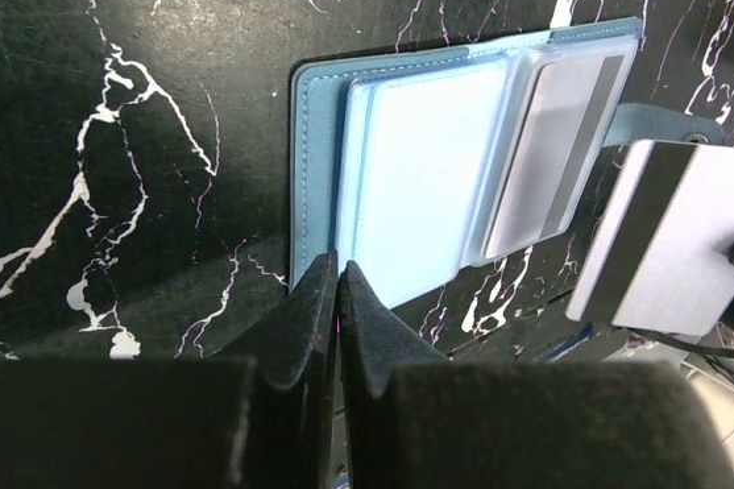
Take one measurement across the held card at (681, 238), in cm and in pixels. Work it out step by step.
Actual span: about 4.5 cm
Edges: (605, 208), (729, 257)
Span in the image = sqrt((729 - 605)^2 + (257 - 208)^2) = 133 px
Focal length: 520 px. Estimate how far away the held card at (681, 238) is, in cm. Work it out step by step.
Distance from the camera = focal length * actual span / span in the image = 520 * 4.5 / 133 = 17.6 cm
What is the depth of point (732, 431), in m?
0.700
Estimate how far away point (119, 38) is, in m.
0.107
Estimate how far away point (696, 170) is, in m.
0.159
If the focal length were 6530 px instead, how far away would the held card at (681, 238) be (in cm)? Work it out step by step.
Distance from the camera = focal length * actual span / span in the image = 6530 * 4.5 / 133 = 220.9 cm
